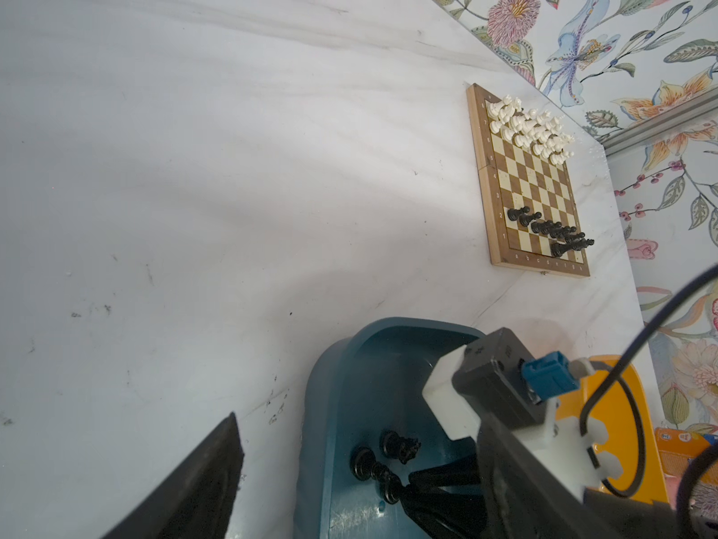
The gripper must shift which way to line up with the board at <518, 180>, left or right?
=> Right
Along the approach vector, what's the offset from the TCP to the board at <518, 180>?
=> 362 millimeters
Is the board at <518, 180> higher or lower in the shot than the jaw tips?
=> Higher
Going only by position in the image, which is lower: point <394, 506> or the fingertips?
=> Point <394, 506>
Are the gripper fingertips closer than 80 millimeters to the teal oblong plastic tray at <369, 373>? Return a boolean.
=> False
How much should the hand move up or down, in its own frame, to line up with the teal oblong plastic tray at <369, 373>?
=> Down 97 millimeters
